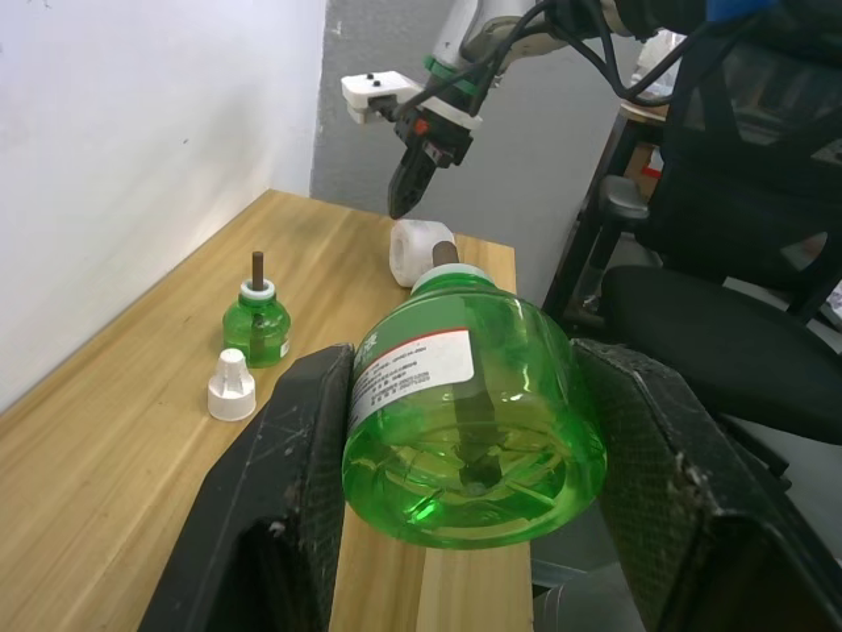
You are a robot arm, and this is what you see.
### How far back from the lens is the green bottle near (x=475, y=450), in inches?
3.0

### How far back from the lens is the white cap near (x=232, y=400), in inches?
11.6

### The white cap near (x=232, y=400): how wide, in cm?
2.6

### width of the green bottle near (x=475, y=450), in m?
0.038

